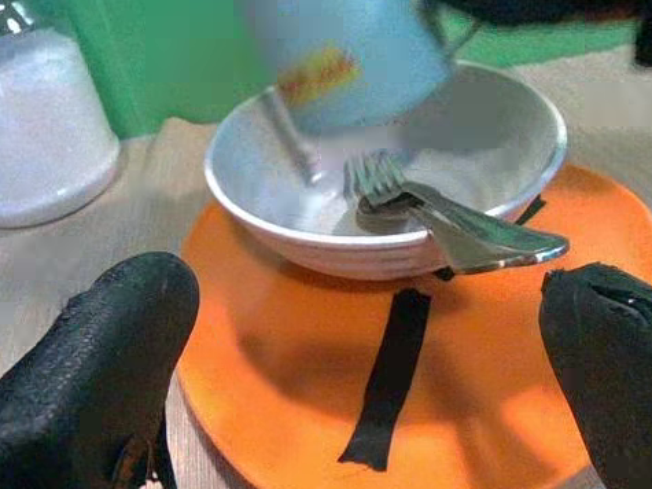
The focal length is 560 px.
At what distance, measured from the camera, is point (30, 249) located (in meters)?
0.342

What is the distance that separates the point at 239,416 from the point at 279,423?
15 millimetres

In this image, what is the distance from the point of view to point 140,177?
0.390 m

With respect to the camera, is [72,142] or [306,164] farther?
[72,142]

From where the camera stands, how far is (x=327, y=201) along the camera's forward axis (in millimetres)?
287

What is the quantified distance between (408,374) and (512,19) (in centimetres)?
13.6

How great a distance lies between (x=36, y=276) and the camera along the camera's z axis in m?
0.320

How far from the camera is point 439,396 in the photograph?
218 mm

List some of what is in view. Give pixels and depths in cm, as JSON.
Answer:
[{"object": "fork", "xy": [459, 221], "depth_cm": 18.5}, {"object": "white bowl", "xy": [505, 146], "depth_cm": 26.3}]

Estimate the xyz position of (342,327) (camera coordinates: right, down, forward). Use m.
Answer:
(0.007, 0.037, 0.249)

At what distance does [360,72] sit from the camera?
208 mm

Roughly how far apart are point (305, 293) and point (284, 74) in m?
0.100

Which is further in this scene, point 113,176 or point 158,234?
point 113,176

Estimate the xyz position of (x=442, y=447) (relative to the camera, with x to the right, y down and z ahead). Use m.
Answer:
(0.041, 0.072, 0.200)

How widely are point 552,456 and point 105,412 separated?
0.169 m

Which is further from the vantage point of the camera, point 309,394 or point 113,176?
point 113,176

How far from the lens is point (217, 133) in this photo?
0.270 m

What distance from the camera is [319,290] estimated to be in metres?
0.264
